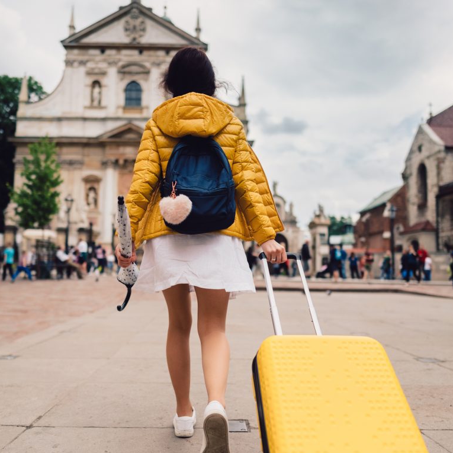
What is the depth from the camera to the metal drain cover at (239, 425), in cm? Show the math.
Edges: (228, 426), (250, 426)
True size across the line of sight ~ 11.4 cm
Size in the image = 250 - 228 = 22 px
Focal length ~ 470 px
Depth = focal length * true size / size in the image = 470 * 11.4 / 22 = 243.5 cm
